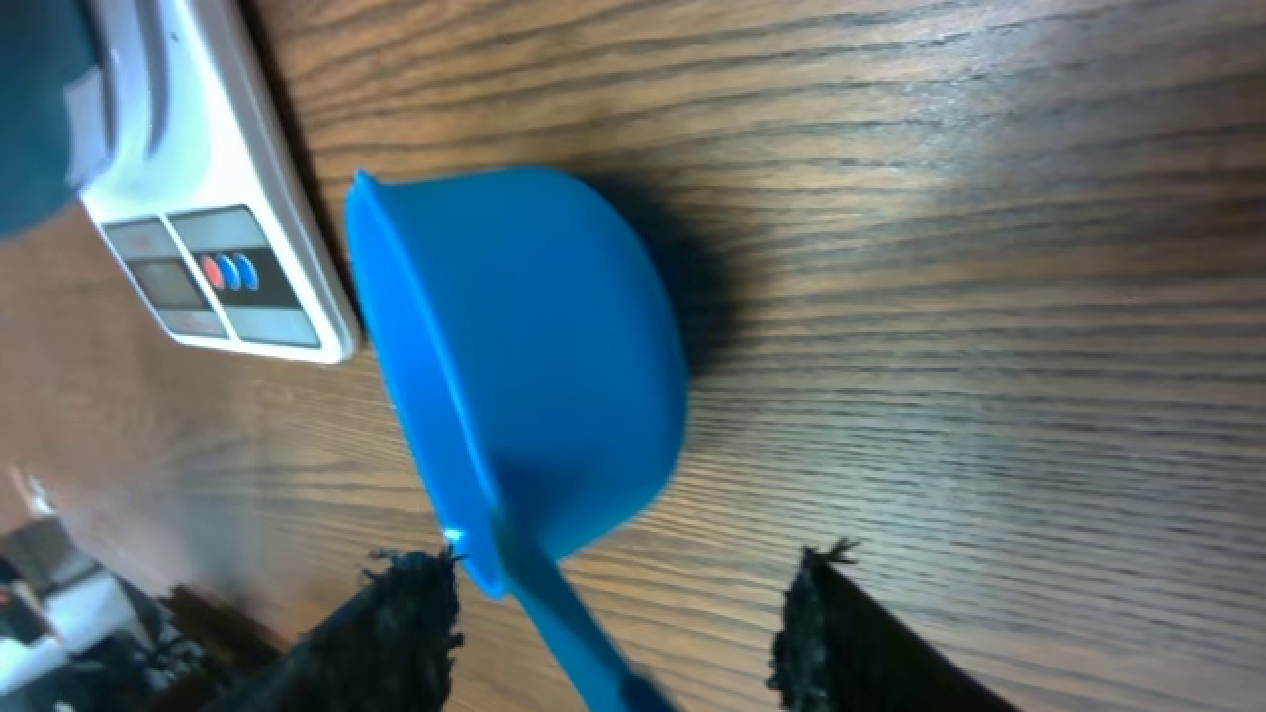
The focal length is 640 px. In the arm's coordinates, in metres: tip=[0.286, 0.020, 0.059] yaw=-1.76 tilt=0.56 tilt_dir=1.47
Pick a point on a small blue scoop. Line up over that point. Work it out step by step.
Small blue scoop: pixel (507, 279)
Spot straight below the gripper: (791, 386)
Offset right in the image ≈ -0.038 m
Offset up in the image ≈ 0.034 m
Image right, in the arm's axes = (cos(yaw), sin(yaw)) = (cos(-1.76), sin(-1.76)) = (-0.188, -0.982)
Image up, in the arm's axes = (-sin(yaw), cos(yaw)) = (0.982, -0.188)
Move = offset right × image right + offset up × image up = -0.038 × (-0.188, -0.982) + 0.034 × (0.982, -0.188) = (0.041, 0.031) m
New position = tip + move = (0.286, 0.020) + (0.041, 0.031) = (0.327, 0.051) m
Distance to move = √(0.041² + 0.031²) = 0.051 m
Lined up before the move (within 0.02 m)? 0.051 ≥ 0.02, so no
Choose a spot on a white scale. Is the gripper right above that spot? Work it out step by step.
White scale: pixel (194, 200)
Spot straight below the gripper: (791, 386)
Offset right in the image ≈ -0.214 m
Offset up in the image ≈ 0.019 m
Image right, in the arm's axes = (cos(yaw), sin(yaw)) = (cos(-1.76), sin(-1.76)) = (-0.188, -0.982)
Image up, in the arm's axes = (-sin(yaw), cos(yaw)) = (0.982, -0.188)
Move = offset right × image right + offset up × image up = -0.214 × (-0.188, -0.982) + 0.019 × (0.982, -0.188) = (0.059, 0.207) m
New position = tip + move = (0.286, 0.020) + (0.059, 0.207) = (0.345, 0.227) m
Distance to move = √(0.059² + 0.207²) = 0.215 m
Lined up (within 0.02 m)? 0.215 ≥ 0.02, so no
